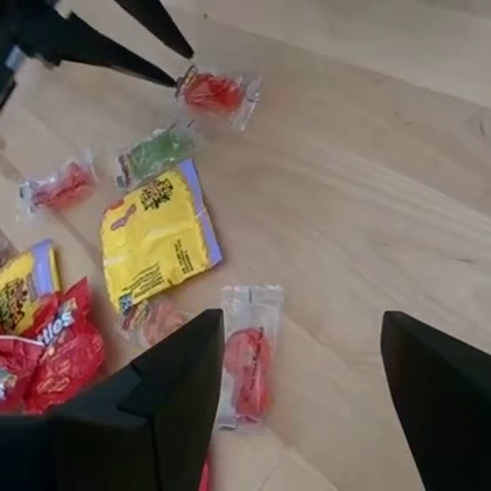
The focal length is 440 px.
Q1. To widen the gap between the red candy packet seen at 8,353 and the yellow candy packet seen at 160,246 by moving only the yellow candy packet seen at 160,246, should it be shoved right or left in the image?
A1. right

Q2. If a spotlight sweeping sideways lit the red candy packet seen at 8,353 first and then the yellow candy packet seen at 160,246, which way was it moving, left or right?
A2. right

Q3. Moving your eyes upward from the bottom of the picture, which do you hit first: the red candy packet seen at 8,353 or the yellow candy packet seen at 160,246?
A3. the red candy packet

Q4. To drag a selection box from the center of the yellow candy packet seen at 160,246 to the center of the red candy packet seen at 8,353 in top-origin pixel coordinates, would the y displacement be positive or negative?
A4. positive

